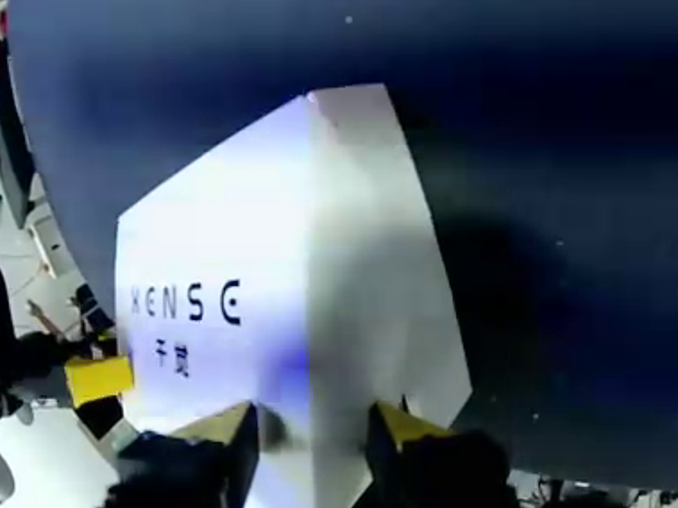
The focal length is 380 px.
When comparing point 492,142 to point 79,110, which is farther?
point 79,110

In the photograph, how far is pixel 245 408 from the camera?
9.8 centimetres

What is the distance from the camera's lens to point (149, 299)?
0.169 meters

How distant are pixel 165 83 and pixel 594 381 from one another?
0.278 meters

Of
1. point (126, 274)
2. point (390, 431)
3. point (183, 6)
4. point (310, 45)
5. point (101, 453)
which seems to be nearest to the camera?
point (390, 431)

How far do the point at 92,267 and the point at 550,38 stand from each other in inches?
25.59

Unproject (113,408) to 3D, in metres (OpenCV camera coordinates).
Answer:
(-1.212, 0.848, 1.646)

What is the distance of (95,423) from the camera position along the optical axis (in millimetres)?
1527

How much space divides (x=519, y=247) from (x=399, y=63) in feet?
0.255

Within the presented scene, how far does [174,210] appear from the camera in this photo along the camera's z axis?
148mm

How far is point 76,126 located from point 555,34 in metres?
0.437

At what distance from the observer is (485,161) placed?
11.9 centimetres

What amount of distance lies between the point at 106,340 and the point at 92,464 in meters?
3.459

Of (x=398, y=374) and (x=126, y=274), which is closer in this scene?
(x=398, y=374)

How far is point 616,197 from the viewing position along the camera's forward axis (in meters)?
0.095

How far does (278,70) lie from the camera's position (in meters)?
0.150

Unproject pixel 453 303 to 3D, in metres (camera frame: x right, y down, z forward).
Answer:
(0.048, 0.020, 0.152)

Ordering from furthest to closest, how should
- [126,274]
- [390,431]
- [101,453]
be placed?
[101,453] > [126,274] > [390,431]

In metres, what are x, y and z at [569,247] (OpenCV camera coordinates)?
(0.080, -0.002, 0.113)

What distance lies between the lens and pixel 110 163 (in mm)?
300

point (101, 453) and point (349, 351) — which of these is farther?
point (101, 453)

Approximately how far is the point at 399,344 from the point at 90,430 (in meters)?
2.095

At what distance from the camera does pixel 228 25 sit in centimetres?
15.2
